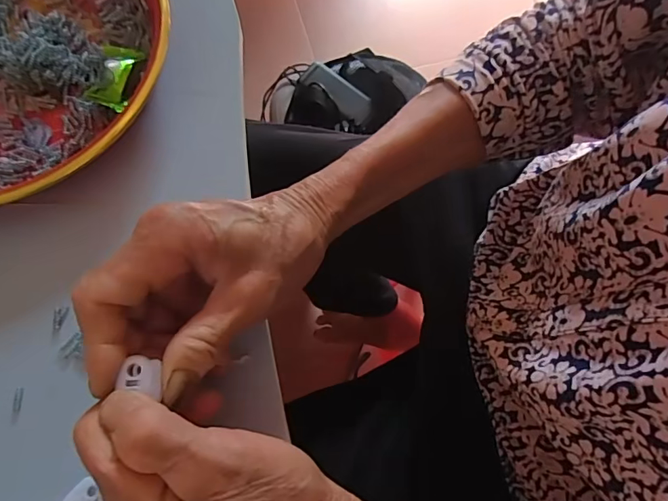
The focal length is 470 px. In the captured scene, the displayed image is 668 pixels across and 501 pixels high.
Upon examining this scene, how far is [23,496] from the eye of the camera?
232mm

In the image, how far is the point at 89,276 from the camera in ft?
0.62

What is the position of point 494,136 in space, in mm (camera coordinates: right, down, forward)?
(101, -72, 297)

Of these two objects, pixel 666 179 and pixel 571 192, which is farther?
pixel 571 192

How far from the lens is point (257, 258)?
20.9 cm

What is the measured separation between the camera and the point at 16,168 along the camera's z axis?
27.7 cm

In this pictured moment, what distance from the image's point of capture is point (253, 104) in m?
1.42

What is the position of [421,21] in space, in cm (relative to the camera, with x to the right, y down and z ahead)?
(29.2, -76.3, 157.2)

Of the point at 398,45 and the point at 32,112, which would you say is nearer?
the point at 32,112

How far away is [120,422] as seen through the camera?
7.03 inches

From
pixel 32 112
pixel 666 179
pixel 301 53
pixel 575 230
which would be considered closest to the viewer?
pixel 666 179

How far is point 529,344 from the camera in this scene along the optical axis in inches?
11.81

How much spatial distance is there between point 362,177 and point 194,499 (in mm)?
165

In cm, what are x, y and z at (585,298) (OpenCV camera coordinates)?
(13.9, 2.7, 26.1)

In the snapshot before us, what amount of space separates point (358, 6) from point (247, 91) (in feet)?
1.60

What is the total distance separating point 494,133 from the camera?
29.5 cm

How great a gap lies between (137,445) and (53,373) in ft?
0.37

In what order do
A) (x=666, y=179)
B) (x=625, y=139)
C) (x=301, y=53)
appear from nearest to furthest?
(x=666, y=179) < (x=625, y=139) < (x=301, y=53)

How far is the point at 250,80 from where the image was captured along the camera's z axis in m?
1.38

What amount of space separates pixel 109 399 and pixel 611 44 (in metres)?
0.31

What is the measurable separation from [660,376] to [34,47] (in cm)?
37.1

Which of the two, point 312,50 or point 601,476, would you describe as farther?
point 312,50

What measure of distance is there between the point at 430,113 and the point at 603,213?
0.11 meters
